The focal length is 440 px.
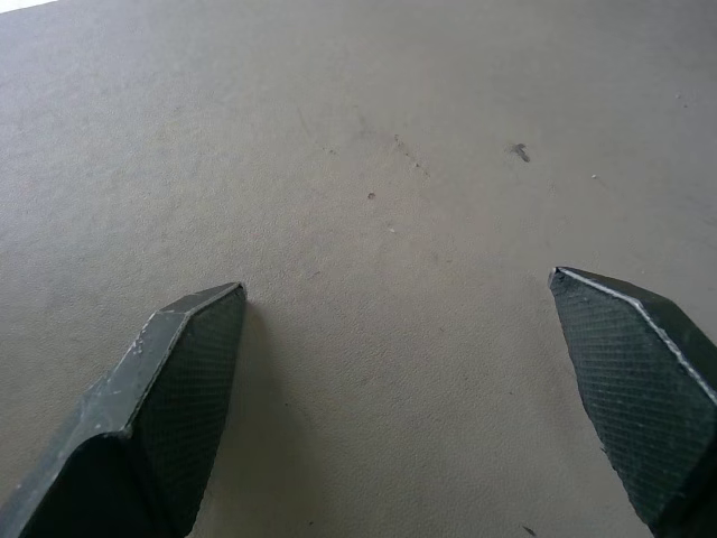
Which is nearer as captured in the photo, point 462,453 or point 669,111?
point 462,453

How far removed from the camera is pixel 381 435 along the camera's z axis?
9.1 cm

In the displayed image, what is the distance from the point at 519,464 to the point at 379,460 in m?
0.03

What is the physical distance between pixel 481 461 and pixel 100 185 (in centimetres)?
11.9

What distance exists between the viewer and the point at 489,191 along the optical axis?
0.13 meters

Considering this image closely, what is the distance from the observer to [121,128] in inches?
5.24

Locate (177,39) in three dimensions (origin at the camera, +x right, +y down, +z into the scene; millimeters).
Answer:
(-67, -86, 161)

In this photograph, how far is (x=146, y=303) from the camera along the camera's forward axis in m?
0.10

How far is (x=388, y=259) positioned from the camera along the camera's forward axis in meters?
0.12

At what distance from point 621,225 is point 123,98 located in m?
0.16

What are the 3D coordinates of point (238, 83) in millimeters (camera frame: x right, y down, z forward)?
(-41, -64, 150)

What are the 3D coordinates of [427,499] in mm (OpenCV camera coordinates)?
(13, 44, 85)

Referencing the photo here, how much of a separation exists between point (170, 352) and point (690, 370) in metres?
0.07

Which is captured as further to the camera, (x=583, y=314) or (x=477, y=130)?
(x=477, y=130)

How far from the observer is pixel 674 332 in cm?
6.5

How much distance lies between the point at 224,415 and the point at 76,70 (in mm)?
133

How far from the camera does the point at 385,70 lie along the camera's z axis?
0.527ft

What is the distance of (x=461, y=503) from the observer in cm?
8.6

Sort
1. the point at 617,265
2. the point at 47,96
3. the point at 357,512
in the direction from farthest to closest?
the point at 47,96 > the point at 617,265 > the point at 357,512

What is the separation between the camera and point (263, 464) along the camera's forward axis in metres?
0.09

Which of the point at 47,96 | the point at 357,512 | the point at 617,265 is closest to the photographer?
the point at 357,512

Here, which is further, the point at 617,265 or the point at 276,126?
the point at 276,126

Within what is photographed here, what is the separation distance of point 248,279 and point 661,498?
0.09 metres
